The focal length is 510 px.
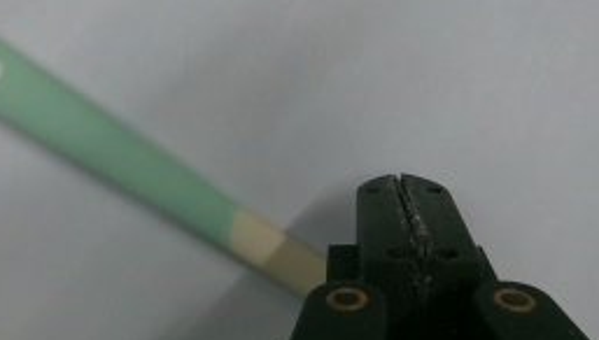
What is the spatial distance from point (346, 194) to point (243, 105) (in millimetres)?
34

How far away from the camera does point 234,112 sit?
0.127 meters

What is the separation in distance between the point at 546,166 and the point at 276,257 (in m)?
0.070

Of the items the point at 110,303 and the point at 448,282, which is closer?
the point at 448,282

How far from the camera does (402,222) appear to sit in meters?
0.083

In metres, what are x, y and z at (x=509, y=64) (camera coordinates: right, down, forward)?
(0.055, -0.028, 0.128)

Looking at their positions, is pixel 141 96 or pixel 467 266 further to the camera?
pixel 141 96

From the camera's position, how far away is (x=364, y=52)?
13.0 cm

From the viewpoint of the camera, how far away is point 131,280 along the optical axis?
11.7 cm

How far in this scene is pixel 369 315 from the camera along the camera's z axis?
65mm

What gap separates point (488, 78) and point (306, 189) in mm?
55

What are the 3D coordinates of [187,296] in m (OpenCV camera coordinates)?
(-0.025, 0.028, 0.115)

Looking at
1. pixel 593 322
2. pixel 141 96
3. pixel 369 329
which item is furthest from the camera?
pixel 141 96

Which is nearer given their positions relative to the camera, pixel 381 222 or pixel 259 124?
pixel 381 222

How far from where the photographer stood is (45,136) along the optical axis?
127 millimetres

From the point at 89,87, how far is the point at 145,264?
0.047 metres

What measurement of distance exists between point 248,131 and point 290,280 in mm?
38

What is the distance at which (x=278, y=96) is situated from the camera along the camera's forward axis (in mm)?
128

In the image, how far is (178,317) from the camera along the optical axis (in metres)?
0.114

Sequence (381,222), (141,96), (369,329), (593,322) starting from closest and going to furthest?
(369,329), (381,222), (593,322), (141,96)

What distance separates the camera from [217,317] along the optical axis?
0.114m

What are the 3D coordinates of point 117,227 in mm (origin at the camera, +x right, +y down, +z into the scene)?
(-41, 13, 121)

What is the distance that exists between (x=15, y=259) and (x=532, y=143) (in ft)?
0.409
